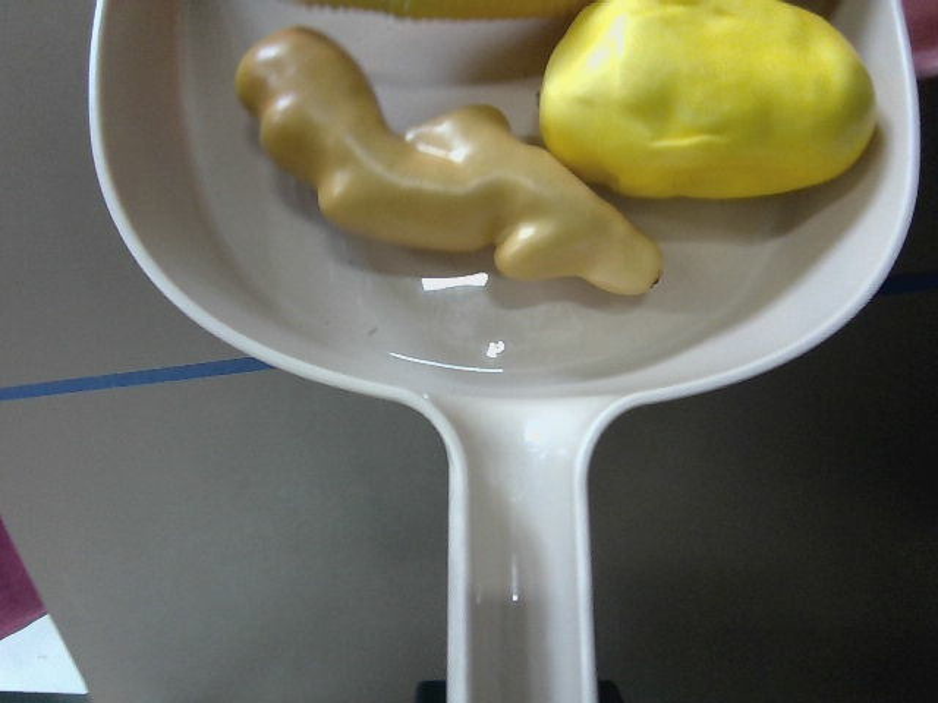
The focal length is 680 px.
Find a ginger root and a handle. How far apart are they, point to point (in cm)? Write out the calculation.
Ginger root: at (447, 186), depth ≈ 18.7 cm
Handle: at (519, 453), depth ≈ 14.3 cm
Difference across the image ≈ 6.9 cm
Depth difference = 18.7 - 14.3 = 4.4 cm
Straight-line distance = √(difference across the image² + depth difference²) = √(6.9² + 4.4²) = 8.2 cm
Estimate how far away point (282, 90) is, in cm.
19.4
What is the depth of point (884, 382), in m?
0.356
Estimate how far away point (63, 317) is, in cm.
46.3
